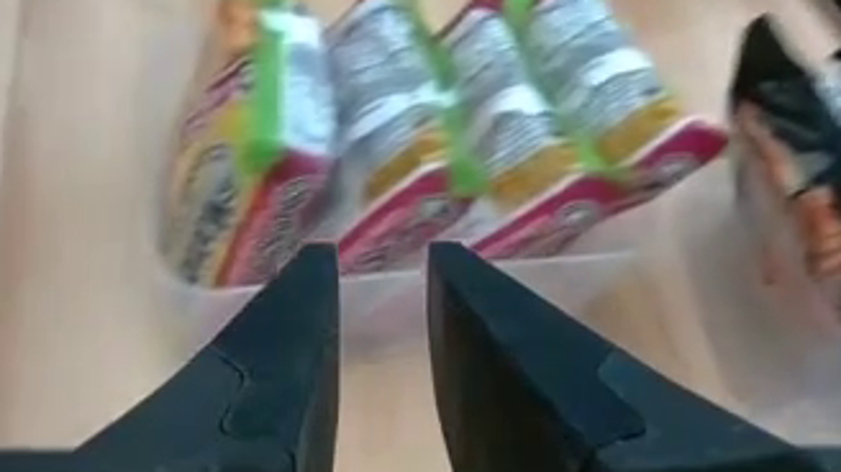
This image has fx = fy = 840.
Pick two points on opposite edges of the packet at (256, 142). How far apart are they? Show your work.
True size ≈ 10.6 cm
Edge pixels: (212, 286), (298, 7)
Apparent size = √((298 - 212)² + (286 - 7)²) = 292 px
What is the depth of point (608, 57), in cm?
32.3
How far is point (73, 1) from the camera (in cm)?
48.0
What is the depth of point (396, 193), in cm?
28.5
